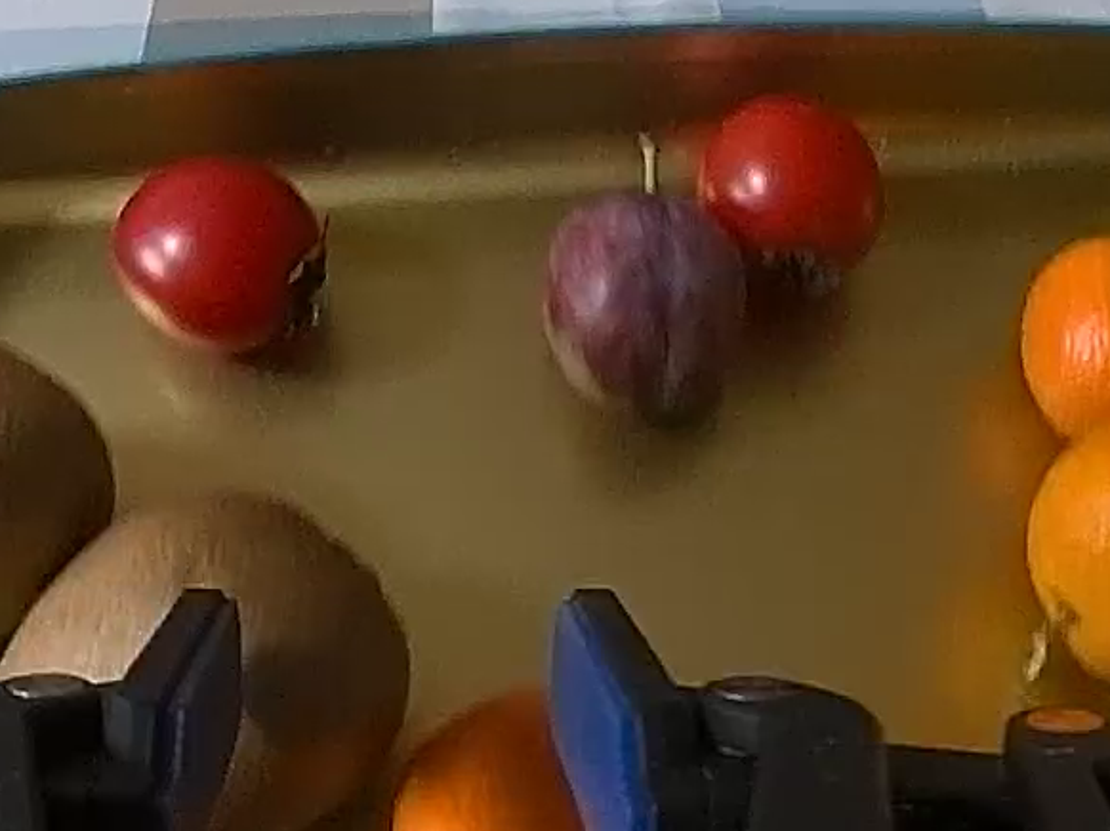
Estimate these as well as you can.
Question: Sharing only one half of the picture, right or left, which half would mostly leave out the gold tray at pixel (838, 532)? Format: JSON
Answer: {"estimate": "left"}

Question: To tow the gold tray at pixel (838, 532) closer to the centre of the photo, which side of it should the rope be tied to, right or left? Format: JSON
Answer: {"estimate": "left"}

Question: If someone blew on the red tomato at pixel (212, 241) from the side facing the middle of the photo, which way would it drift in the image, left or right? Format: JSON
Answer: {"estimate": "left"}

